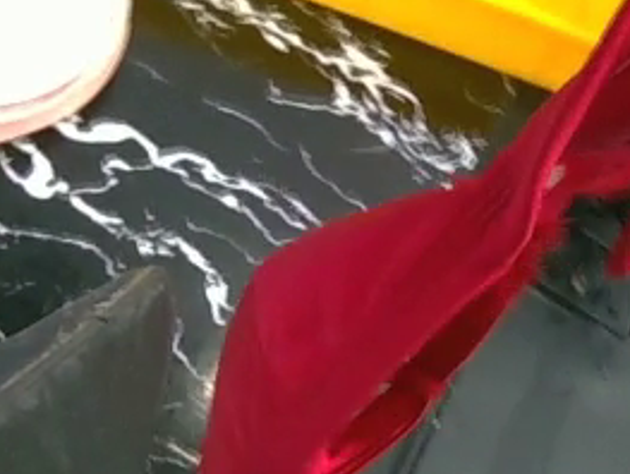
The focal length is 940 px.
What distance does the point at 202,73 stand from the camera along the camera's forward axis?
0.533m

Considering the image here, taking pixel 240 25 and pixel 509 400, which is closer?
pixel 509 400

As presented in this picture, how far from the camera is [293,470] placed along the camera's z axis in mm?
230

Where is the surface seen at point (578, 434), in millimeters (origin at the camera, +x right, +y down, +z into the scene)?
(136, 102, 474)

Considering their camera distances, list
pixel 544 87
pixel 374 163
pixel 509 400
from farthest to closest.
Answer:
pixel 544 87 → pixel 374 163 → pixel 509 400

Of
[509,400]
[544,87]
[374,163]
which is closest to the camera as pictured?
[509,400]

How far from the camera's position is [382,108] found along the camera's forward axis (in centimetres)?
56.4

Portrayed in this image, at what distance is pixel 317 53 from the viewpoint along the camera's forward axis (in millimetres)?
572

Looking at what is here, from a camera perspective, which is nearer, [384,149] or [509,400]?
[509,400]

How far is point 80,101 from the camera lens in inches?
18.90

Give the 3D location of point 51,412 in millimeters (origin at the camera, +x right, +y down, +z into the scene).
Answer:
(-28, 19, 107)

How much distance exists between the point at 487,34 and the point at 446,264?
41.7 centimetres

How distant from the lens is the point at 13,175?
0.459 metres

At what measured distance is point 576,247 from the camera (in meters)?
0.540

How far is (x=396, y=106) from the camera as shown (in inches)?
22.41

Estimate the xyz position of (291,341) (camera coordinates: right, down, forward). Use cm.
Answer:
(-0.5, 2.5, 23.3)

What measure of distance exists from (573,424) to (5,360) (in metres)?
0.413

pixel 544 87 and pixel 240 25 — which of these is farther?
pixel 544 87

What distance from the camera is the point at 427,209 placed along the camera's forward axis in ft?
0.692

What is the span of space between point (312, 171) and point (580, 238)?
6.50 inches

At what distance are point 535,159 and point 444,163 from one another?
380 mm

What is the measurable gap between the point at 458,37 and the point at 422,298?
421mm

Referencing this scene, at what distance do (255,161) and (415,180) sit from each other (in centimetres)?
9.6
